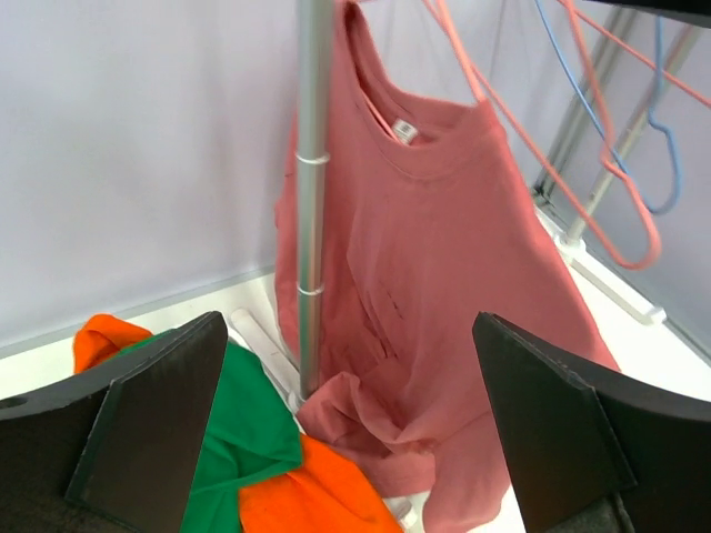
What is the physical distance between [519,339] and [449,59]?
0.59 meters

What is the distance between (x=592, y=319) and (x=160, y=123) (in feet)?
1.60

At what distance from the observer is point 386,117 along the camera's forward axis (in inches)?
13.70

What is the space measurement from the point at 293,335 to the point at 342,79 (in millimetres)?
376

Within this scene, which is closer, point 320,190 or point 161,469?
point 161,469

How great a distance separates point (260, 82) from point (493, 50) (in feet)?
1.16

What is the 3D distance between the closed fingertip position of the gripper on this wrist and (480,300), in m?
0.15

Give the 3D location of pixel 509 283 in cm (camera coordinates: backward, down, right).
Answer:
(-24.1, 0.7, 8.5)

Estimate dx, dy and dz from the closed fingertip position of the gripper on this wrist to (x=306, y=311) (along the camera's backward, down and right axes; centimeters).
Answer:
(-25.4, 1.9, -4.6)

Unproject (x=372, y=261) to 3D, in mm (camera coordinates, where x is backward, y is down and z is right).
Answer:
(-442, -9, 16)

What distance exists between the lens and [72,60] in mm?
418

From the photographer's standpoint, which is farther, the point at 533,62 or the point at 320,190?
the point at 533,62

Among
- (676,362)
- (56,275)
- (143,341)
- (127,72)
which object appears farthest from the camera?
(676,362)

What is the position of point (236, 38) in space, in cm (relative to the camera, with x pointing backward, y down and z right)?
(-46.9, -25.4, -13.2)

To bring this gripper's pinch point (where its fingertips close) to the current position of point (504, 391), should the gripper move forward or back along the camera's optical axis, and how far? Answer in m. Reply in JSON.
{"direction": "back", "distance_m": 0.025}

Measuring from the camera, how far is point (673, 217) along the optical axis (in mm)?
704

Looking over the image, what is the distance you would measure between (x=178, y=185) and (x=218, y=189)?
53 mm

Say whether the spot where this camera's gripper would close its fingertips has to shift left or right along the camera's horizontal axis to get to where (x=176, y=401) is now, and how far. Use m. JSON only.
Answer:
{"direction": "left", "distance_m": 0.044}

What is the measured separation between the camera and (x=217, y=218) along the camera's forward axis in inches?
24.76

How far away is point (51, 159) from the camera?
473mm

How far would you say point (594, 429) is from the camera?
0.256 feet

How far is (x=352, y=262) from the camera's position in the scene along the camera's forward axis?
513 mm

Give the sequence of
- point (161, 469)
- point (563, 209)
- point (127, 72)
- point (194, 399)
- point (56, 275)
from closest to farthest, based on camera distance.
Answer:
point (161, 469)
point (194, 399)
point (127, 72)
point (56, 275)
point (563, 209)

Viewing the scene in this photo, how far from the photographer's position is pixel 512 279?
23.8 cm

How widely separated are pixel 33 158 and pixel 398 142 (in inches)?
16.11

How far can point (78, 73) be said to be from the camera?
42.8 centimetres

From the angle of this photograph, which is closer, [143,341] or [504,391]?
[504,391]
